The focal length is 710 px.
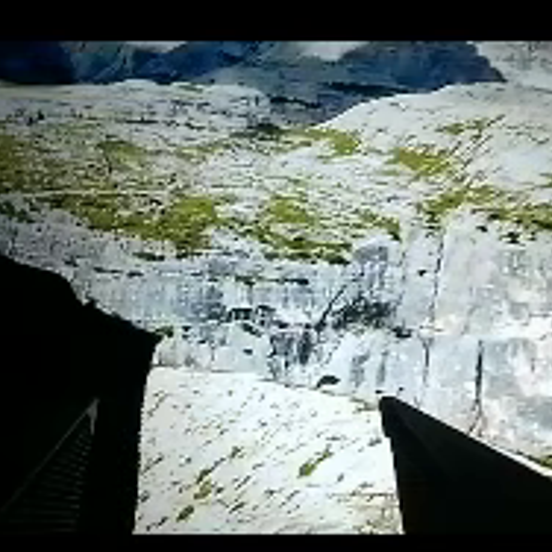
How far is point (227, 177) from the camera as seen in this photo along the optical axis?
0.453 metres

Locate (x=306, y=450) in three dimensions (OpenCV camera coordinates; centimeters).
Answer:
(1.8, 10.5, 42.2)

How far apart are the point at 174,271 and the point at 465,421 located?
0.646 feet

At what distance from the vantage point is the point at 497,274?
16.28 inches

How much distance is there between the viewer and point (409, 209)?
42.7 cm

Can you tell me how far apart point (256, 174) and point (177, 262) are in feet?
0.247

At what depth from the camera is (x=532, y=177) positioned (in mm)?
418

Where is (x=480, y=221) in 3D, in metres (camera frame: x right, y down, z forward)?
(0.118, -0.031, 0.417)

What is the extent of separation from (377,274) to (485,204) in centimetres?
7.4

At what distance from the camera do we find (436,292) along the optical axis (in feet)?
1.377

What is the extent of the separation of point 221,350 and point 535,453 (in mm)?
190

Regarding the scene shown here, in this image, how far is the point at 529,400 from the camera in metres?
0.399

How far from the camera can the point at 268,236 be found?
0.442 meters

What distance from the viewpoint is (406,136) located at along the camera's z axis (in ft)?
1.431

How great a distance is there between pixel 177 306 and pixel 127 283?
37 millimetres

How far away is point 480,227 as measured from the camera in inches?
16.52

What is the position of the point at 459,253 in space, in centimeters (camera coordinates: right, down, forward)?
(10.7, -1.3, 41.9)

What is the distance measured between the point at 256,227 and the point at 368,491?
17.3 cm
